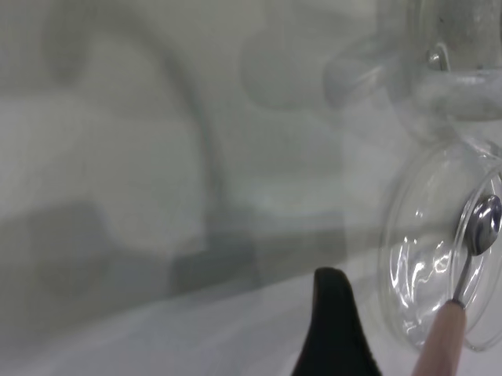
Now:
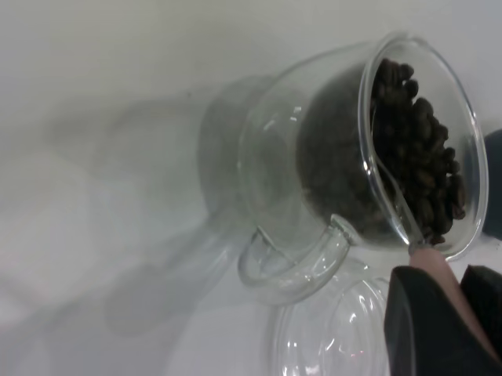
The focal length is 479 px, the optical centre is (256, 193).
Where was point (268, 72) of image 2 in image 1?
out of view
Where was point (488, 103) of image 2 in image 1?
out of view
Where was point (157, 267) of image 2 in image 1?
[300, 43]
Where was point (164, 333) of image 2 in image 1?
[282, 128]
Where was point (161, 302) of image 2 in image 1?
[290, 89]
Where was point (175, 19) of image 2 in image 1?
out of view
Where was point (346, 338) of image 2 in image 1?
[441, 249]
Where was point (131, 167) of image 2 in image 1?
out of view
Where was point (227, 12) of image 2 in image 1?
out of view
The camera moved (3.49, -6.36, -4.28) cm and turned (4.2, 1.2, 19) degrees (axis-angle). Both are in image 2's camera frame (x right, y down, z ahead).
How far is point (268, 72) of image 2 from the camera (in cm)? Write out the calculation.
Same point in image 1: out of view, so can't triangulate
Estimated depth ~ 24.3 cm
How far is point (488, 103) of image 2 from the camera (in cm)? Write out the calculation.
Same point in image 1: out of view, so can't triangulate
Estimated depth ~ 42.1 cm
